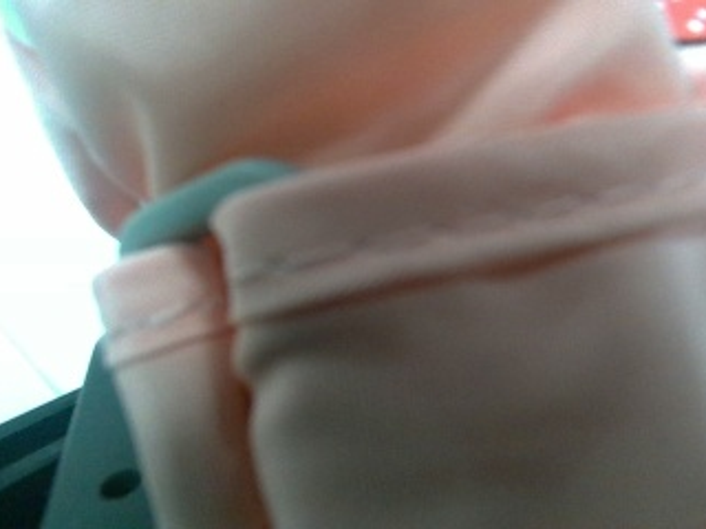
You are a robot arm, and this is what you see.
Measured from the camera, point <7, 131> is 23 cm away.
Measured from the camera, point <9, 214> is 22 cm away.
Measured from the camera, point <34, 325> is 21 cm away.
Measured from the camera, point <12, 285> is 21 cm away.
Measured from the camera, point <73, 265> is 21 cm away.
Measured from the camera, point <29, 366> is 20 cm away.
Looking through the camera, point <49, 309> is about 21 cm away.
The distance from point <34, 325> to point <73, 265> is 3 cm.
